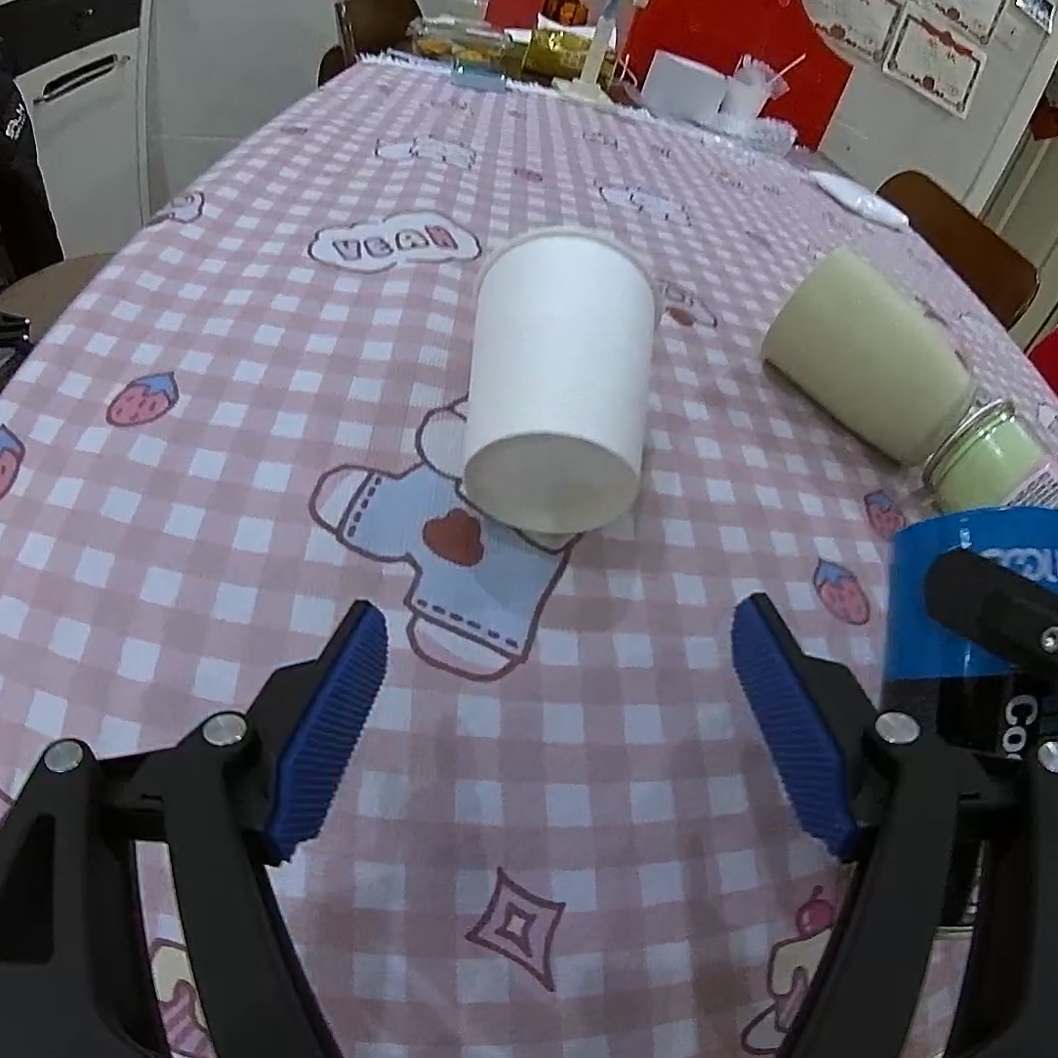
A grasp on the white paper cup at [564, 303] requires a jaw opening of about 56 mm.
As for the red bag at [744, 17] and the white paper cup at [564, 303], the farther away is the red bag.
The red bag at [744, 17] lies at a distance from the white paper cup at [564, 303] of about 1014 mm.
